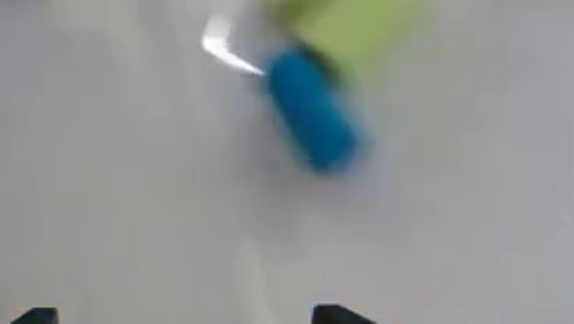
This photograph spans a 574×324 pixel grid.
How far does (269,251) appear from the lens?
345mm

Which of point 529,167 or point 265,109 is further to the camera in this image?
point 265,109

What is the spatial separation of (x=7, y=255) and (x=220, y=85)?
0.163 m

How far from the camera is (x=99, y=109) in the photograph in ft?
1.324

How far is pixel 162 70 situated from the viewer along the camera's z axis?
0.404m

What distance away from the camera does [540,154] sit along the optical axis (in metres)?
0.338

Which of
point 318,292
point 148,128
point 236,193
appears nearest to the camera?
point 318,292

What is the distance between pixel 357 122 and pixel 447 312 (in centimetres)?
10.6

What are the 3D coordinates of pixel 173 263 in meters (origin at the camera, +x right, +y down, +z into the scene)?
(-0.061, 0.054, 0.353)

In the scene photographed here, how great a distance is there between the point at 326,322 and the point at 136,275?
0.265 meters

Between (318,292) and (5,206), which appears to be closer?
(318,292)

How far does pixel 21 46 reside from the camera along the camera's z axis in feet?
1.439

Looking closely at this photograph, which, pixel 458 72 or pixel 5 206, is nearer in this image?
pixel 458 72

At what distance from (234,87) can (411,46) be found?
0.094 m

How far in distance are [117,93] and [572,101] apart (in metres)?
0.239

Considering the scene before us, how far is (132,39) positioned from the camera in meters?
0.418

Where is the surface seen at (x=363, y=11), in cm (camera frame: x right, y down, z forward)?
(3.5, -7.3, 35.4)

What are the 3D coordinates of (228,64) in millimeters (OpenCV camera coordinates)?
(-35, -56, 394)

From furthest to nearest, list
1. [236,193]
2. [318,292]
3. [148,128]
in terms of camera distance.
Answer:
[148,128]
[236,193]
[318,292]

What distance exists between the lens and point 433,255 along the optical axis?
12.92 inches

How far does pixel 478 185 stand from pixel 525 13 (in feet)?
0.304

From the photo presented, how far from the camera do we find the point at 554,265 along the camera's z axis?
0.317 metres

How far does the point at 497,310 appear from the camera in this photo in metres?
0.313
